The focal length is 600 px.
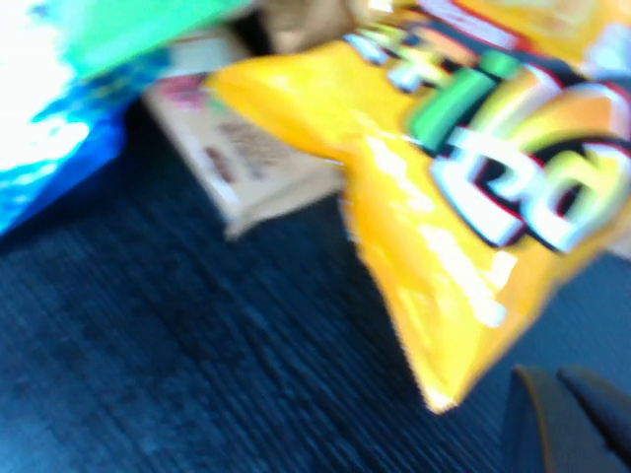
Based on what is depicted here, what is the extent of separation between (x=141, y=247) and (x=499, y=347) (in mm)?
163

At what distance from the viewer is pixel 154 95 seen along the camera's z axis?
0.280m

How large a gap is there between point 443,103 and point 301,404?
0.143m

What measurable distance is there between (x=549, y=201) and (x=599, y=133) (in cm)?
3.0

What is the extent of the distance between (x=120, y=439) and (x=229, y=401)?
4.8cm

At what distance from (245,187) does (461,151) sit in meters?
0.099

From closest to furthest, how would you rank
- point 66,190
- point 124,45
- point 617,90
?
point 617,90 < point 124,45 < point 66,190

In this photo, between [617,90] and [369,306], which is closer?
[617,90]

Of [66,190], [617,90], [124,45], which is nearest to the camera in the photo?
[617,90]

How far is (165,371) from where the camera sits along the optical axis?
265 mm

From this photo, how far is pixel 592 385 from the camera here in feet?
0.345

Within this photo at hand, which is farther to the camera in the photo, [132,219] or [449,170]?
[132,219]

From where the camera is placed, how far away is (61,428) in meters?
0.255

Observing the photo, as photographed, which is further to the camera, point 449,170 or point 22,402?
point 22,402

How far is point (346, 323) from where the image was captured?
281mm

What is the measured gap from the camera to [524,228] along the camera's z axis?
226 millimetres

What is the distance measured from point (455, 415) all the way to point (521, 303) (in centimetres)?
6.9

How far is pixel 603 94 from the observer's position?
0.218 metres

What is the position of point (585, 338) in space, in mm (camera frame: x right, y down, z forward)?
(133, 43, 294)

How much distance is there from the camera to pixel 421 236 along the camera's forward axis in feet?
0.768

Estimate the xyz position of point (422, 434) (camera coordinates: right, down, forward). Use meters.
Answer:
(0.050, 0.084, 0.275)

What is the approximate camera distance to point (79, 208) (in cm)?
27.4

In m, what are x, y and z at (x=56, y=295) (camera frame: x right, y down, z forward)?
(-0.113, 0.020, 0.265)
